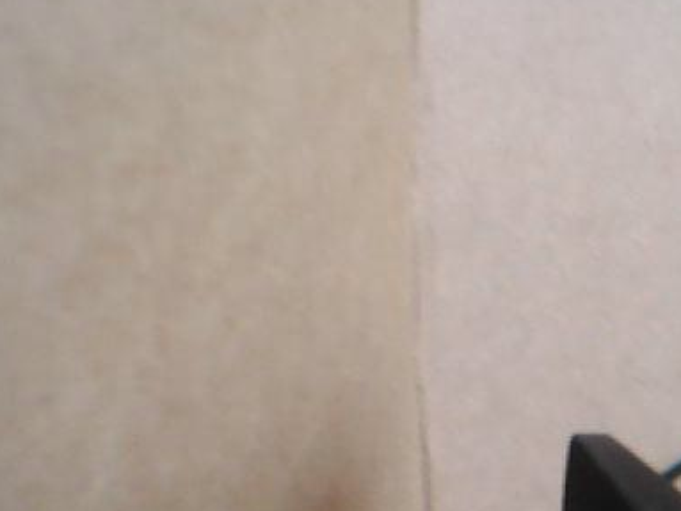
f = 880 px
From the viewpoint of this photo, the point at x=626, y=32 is 18.3 centimetres away.
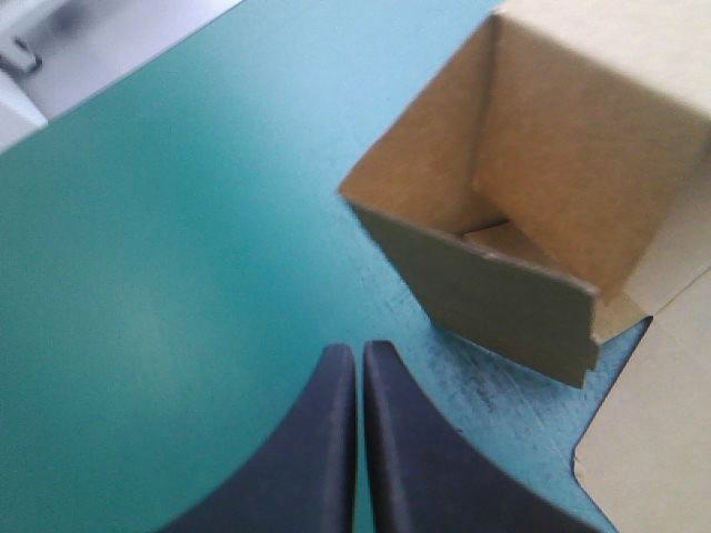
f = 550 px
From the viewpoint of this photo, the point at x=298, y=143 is 44.1 centimetres away.
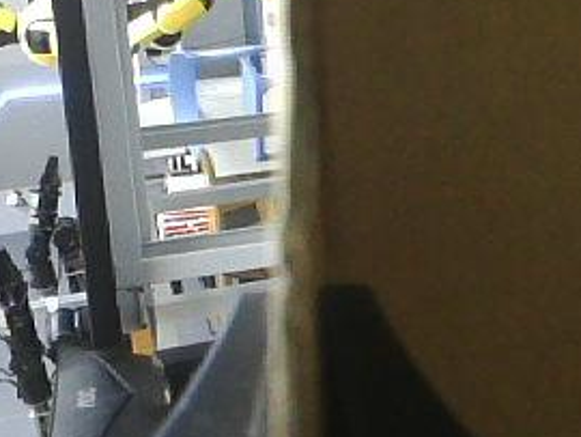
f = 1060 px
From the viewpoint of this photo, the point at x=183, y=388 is 175.1 centimetres away.
